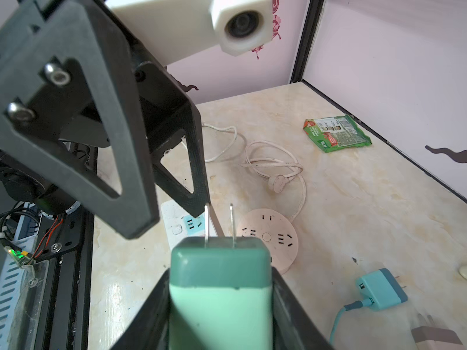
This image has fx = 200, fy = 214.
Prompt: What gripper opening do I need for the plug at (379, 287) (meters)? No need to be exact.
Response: Best guess: 0.05m.

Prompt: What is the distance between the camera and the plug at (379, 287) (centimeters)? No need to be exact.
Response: Estimated at 28cm.

